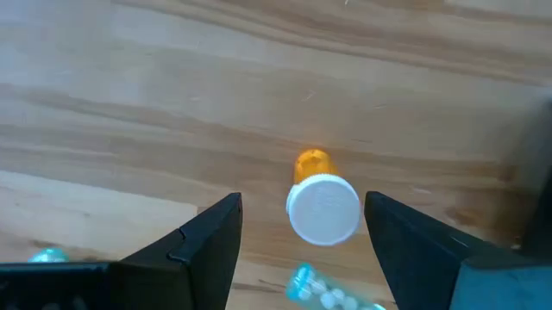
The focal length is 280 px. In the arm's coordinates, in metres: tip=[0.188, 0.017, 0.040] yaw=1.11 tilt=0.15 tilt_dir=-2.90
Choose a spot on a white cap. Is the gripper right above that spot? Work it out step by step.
White cap: pixel (321, 205)
Spot straight below the gripper: (308, 203)
Gap right in the picture ≈ 0.005 m
Gap up in the picture ≈ 0.001 m
Picture right, in the arm's axes = (cos(yaw), sin(yaw)) = (cos(1.11), sin(1.11)) = (0.445, 0.896)
Picture up, in the arm's axes = (-sin(yaw), cos(yaw)) = (-0.896, 0.445)
Move = gap right × picture right + gap up × picture up = 0.005 × (0.445, 0.896) + 0.001 × (-0.896, 0.445) = (0.001, 0.005) m
New position = tip + move = (0.188, 0.017) + (0.001, 0.005) = (0.189, 0.022) m
Length of the move = √(0.001² + 0.005²) = 0.005 m
Lined up (within 0.02 m)? 0.005 < 0.02, so yes
